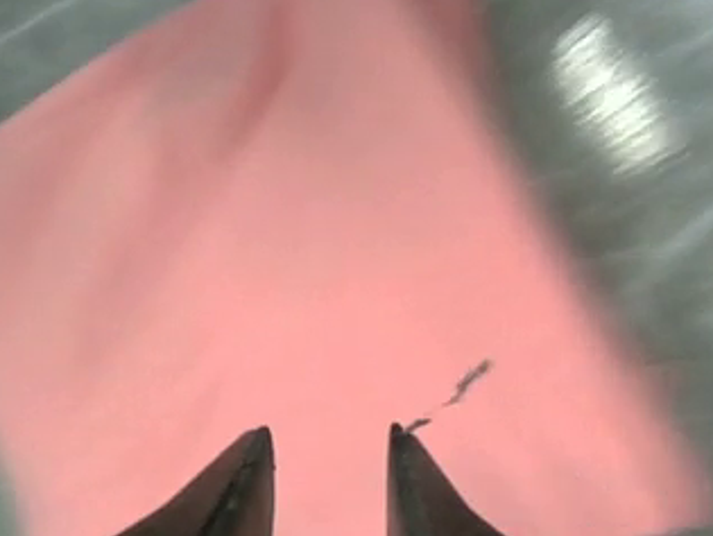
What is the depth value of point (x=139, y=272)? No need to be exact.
0.31 m

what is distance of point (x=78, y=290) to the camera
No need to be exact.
0.32 m

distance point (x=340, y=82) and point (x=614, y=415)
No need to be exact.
0.14 m

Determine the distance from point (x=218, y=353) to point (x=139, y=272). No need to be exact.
0.04 m

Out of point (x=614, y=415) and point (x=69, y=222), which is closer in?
point (x=614, y=415)

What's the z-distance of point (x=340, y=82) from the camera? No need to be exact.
0.30 m

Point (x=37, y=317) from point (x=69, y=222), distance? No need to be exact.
0.04 m

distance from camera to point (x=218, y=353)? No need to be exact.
0.30 m

